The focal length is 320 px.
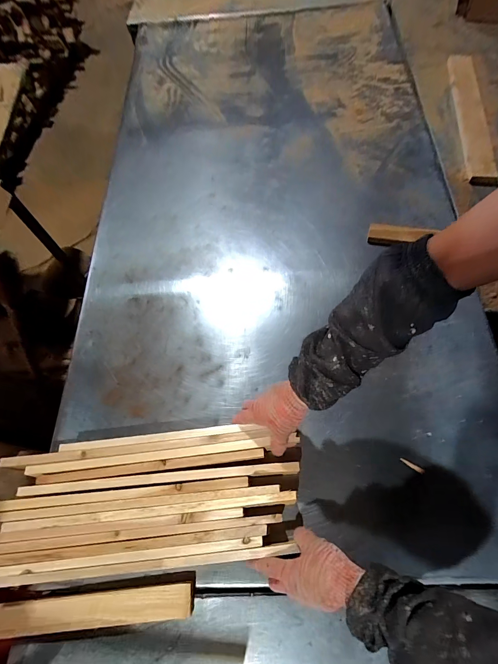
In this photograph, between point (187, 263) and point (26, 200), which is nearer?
point (187, 263)

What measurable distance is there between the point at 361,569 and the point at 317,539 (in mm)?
73

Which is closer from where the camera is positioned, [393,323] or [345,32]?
[393,323]

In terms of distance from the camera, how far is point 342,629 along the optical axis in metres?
0.405

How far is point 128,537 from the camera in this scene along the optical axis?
1.547 feet

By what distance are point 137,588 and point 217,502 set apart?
18.5cm

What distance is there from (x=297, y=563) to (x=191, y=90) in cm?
138.7

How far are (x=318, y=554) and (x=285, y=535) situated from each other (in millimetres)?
104

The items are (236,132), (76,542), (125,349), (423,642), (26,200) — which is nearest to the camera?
(423,642)

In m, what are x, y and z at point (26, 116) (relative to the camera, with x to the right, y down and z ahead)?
(-1.334, -1.235, 2.251)

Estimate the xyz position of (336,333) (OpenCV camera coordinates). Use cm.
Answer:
(11.6, 1.0, 41.4)

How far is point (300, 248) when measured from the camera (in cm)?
82.9

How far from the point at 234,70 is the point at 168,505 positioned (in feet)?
4.355

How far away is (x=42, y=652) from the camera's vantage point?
0.425 m

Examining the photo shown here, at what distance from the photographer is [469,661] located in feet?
0.746

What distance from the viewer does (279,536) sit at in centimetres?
48.5

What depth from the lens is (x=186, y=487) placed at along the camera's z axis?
507mm

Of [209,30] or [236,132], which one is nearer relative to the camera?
[236,132]

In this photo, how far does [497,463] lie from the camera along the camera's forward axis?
0.512 m

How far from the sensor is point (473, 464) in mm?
517

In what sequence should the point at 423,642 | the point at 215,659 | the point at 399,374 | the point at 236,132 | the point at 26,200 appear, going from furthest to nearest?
the point at 26,200, the point at 236,132, the point at 399,374, the point at 215,659, the point at 423,642

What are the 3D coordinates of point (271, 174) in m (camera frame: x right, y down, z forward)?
(0.069, -0.418, 0.988)

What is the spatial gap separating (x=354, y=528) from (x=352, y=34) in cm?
159.9
